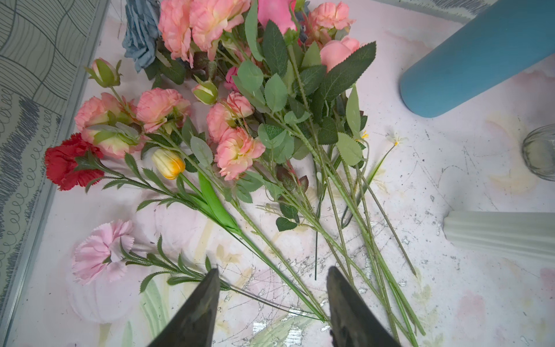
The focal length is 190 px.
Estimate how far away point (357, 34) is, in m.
0.376
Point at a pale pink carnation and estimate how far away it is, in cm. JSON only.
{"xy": [240, 148], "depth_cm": 24.8}
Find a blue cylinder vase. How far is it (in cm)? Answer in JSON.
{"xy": [488, 41], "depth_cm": 23.4}
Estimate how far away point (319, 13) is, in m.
0.280
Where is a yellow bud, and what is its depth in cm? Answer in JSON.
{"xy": [168, 162], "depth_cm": 26.1}
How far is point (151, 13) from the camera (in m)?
0.237
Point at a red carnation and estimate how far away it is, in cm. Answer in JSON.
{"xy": [60, 163], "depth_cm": 22.6}
